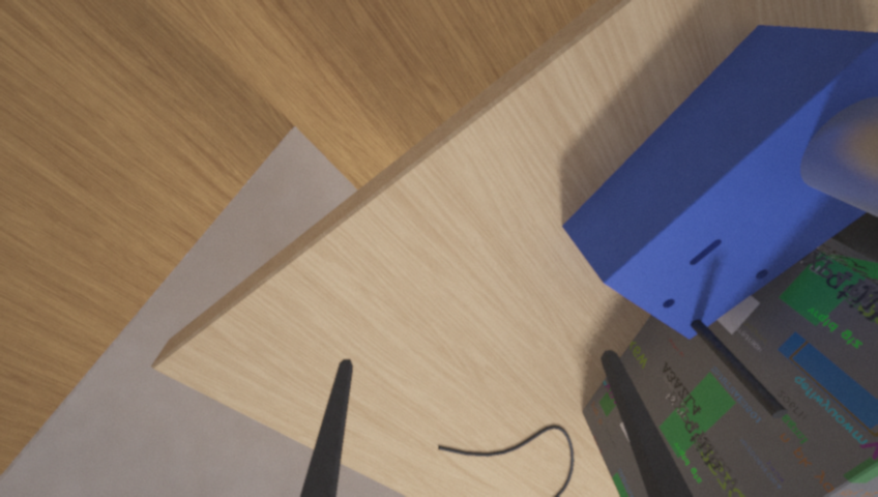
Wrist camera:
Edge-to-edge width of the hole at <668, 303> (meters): 0.006 metres
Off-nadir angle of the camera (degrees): 34°
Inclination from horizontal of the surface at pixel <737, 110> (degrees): 90°
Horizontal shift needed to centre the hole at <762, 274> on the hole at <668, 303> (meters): 0.047 metres
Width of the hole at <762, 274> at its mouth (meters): 0.006 metres
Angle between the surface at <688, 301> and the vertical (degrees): 90°
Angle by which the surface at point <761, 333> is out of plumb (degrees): 0°
